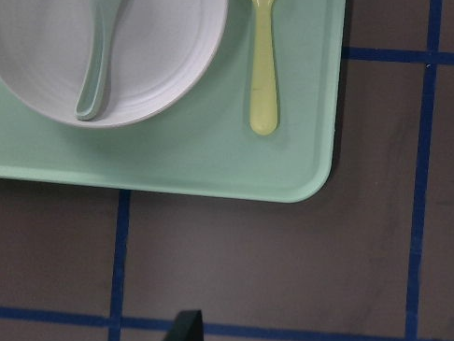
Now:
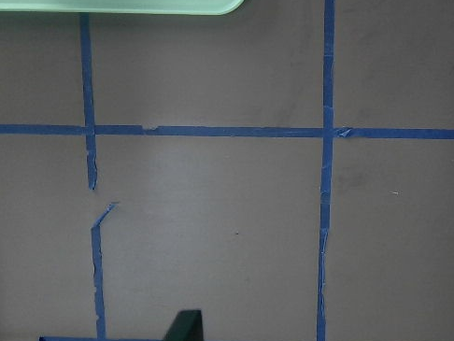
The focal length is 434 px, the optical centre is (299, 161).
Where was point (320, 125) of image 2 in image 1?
[401, 335]
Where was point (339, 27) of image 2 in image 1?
[430, 221]
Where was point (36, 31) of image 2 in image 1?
[66, 202]
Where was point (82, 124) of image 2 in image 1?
[107, 315]
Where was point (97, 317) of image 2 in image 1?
out of view
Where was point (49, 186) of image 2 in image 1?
out of view
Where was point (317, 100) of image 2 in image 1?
[398, 304]
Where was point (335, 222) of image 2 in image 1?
out of view
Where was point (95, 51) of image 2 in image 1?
[134, 231]
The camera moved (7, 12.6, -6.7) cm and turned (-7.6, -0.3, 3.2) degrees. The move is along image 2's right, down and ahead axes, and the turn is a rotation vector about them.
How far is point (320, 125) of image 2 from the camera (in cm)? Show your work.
Same point in image 1: (401, 335)
Lens distortion: small
With the camera's turn undone = (401, 335) rotated by (7.6, 0.3, -3.2) degrees = (407, 266)
Shift in y = 266 − 125 = 141 px
Pixels from centre = 266 − 161 = 105 px
Depth = (focal length × move down − pixels from centre × move ahead) ÷ shift = (434 × 12.6 − 105 × (-6.7)) ÷ 141 = (5468.4 − (-703.5)) ÷ 141 = 6171.9 ÷ 141 = 43.8 cm
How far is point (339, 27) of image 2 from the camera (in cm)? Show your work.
Same point in image 1: (430, 221)
Lens distortion: small
With the camera's turn undone = (430, 221) rotated by (7.6, 0.3, -3.2) degrees = (433, 156)
Shift in y = 156 − 27 = 129 px
Pixels from centre = 156 − 161 = -5 px
Depth = (focal length × move down − pixels from centre × move ahead) ÷ shift = (434 × 12.6 − (-5) × (-6.7)) ÷ 129 = (5468.4 − 33.5) ÷ 129 = 5434.9 ÷ 129 = 42.1 cm
